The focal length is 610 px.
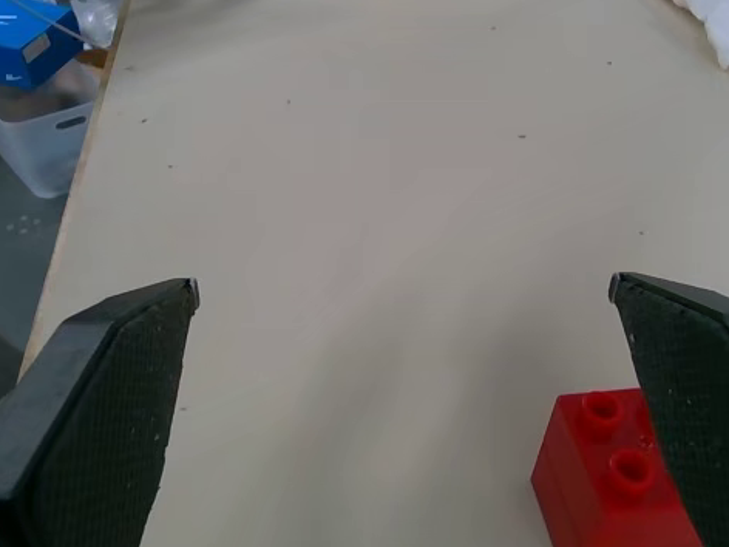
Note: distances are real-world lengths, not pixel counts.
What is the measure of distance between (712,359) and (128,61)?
0.420 m

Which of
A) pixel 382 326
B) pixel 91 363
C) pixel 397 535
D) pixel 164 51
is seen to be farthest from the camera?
pixel 164 51

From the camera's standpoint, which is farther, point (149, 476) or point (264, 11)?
point (264, 11)

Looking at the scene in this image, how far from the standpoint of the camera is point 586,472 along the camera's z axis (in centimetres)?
14.1

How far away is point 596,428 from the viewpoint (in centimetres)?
14.6

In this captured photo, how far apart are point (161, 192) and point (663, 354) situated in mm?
255

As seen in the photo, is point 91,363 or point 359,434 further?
point 359,434

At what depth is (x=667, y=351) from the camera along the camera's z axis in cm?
8.6

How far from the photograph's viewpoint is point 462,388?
0.661ft

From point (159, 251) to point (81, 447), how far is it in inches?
8.12

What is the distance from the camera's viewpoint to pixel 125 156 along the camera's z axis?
1.045ft

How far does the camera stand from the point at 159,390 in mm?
86

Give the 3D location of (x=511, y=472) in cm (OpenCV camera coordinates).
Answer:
(4.3, 5.8, 18.0)

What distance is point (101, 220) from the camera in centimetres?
27.7

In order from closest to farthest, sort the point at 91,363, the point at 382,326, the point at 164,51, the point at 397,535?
the point at 91,363 → the point at 397,535 → the point at 382,326 → the point at 164,51

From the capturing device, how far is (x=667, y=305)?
8.6cm

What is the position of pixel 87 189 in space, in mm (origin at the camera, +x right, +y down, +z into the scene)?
(-135, -41, 296)

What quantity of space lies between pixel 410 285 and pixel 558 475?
0.330 ft

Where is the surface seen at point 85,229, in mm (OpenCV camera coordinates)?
(-124, -20, 272)

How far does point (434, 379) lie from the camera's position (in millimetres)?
205

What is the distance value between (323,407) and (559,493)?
7.6cm

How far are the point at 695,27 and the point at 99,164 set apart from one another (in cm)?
44.9

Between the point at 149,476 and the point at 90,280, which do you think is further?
the point at 90,280
